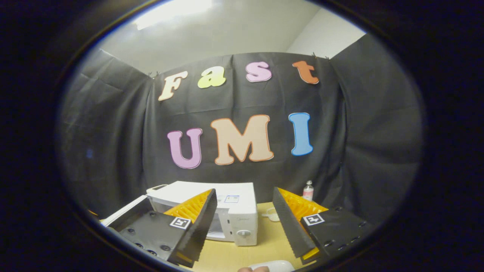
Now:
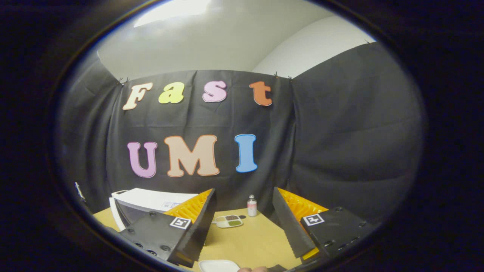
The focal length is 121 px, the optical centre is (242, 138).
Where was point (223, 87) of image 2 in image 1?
[266, 67]
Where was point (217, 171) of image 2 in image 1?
[271, 155]
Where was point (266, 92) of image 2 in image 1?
[310, 71]
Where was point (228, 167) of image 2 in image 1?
[283, 151]
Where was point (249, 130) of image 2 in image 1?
[302, 108]
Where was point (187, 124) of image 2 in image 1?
[235, 106]
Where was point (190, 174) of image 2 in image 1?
[241, 161]
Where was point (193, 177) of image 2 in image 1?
[244, 163]
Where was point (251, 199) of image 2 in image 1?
[308, 186]
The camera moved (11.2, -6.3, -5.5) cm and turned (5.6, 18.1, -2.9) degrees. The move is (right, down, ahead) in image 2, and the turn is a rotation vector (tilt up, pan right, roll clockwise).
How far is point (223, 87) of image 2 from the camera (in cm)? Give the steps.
Match in image 1: (266, 67)
Lens distortion: too large to triangulate
Depth by eye ≈ 92.2 cm
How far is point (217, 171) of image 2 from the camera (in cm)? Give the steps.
Match in image 1: (271, 155)
Lens distortion: too large to triangulate
Depth by eye ≈ 76.5 cm
